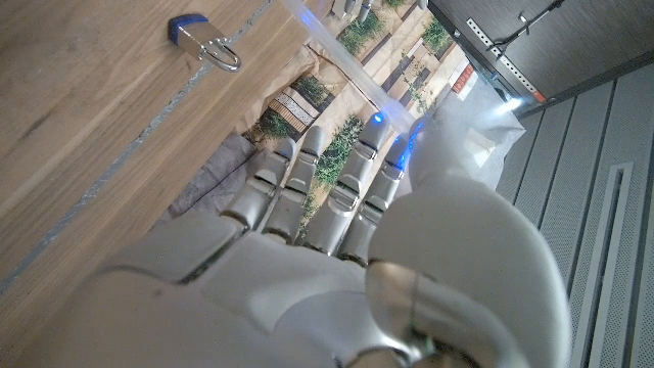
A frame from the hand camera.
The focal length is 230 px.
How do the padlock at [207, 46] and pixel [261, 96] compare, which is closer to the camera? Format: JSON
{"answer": "padlock at [207, 46]"}
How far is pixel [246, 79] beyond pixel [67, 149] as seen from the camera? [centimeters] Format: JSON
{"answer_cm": 27.5}
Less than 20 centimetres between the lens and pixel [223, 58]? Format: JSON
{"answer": false}
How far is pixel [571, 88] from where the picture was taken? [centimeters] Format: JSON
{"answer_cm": 168.8}
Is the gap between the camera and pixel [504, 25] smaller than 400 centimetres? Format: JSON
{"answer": true}
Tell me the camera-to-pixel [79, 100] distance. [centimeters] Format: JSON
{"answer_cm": 22.3}
